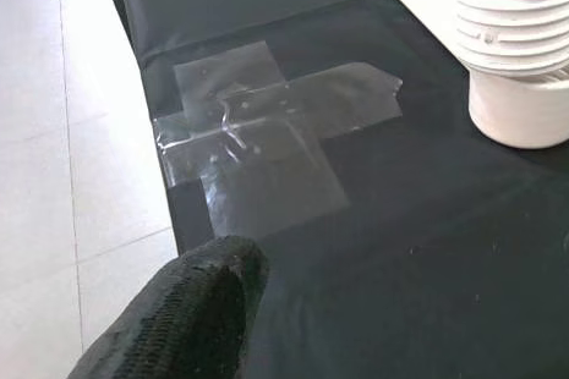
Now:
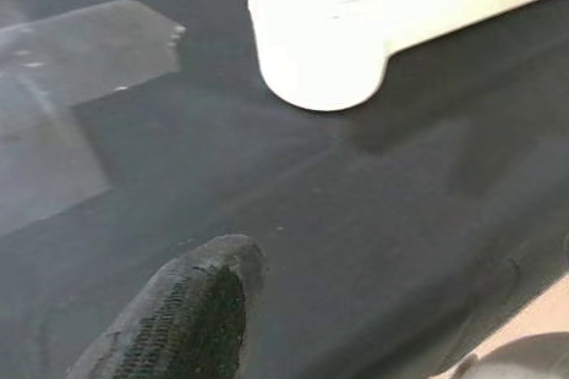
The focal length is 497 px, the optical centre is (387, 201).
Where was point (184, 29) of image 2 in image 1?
[402, 82]
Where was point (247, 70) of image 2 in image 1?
[458, 115]
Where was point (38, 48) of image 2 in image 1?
[294, 99]
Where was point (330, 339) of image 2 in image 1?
[546, 351]
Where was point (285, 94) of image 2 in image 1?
[492, 134]
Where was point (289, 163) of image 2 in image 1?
[499, 191]
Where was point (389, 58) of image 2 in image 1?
out of view
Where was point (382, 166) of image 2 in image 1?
out of view
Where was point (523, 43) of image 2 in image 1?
out of view
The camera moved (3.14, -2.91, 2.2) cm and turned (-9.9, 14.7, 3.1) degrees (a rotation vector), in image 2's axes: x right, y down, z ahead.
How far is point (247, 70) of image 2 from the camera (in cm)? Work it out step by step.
In image 1: (458, 115)
Lens distortion: small
With the camera's turn undone = (458, 115) rotated by (9.9, -14.7, -3.1) degrees = (322, 22)
Disparity in x = 322 − 247 = 75 px
Pixels from centre = 322 − 387 = -65 px
Depth = (focal length × move right − pixels from centre × move ahead) / disparity = (497 × 3.14 − (-65) × 2.2) / 75 = (1560.58 − (-143)) / 75 = 1703.58 / 75 = 22.7 cm
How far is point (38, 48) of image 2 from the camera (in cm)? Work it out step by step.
In image 1: (294, 99)
Lens distortion: small
With the camera's turn undone = (294, 99) rotated by (9.9, -14.7, -3.1) degrees = (133, 1)
Disparity in x = 133 − 38 = 95 px
Pixels from centre = 133 − 387 = -254 px
Depth = (focal length × move right − pixels from centre × move ahead) / disparity = (497 × 3.14 − (-254) × 2.2) / 95 = (1560.58 − (-558.8)) / 95 = 2119.38 / 95 = 22.3 cm
